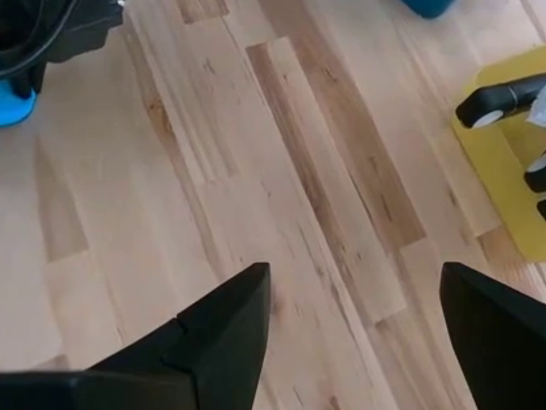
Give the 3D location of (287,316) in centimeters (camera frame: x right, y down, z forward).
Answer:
(1.3, 9.3, 35.1)

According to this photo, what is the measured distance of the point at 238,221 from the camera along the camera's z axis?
0.368 meters

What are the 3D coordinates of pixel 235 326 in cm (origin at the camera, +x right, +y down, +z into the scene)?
(-0.6, 2.1, 7.6)

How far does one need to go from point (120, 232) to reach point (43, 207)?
6.4 cm

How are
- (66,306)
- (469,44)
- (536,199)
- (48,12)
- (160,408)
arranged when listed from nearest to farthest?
(160,408) → (48,12) → (536,199) → (66,306) → (469,44)

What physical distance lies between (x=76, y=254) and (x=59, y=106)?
130 mm

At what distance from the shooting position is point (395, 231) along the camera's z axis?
37.1cm

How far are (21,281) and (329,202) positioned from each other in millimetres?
254

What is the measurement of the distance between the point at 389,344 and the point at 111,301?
0.753ft

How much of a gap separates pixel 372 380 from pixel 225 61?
31.2cm

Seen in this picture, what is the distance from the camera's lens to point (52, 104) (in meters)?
0.384

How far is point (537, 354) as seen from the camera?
0.062m

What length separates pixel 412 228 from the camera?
37.3 cm

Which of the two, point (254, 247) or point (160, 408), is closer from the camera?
point (160, 408)

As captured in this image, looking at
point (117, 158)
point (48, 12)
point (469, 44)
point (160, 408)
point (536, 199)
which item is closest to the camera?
point (160, 408)

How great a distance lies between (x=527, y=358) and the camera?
0.213 feet

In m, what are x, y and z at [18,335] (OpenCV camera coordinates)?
(-0.190, 0.098, 0.340)

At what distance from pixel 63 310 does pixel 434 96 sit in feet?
1.243

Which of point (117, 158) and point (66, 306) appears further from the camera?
point (117, 158)

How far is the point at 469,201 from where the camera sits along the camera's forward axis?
1.251ft

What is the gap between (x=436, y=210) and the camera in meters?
0.378

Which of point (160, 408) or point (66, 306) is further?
point (66, 306)

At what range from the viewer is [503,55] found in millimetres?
419
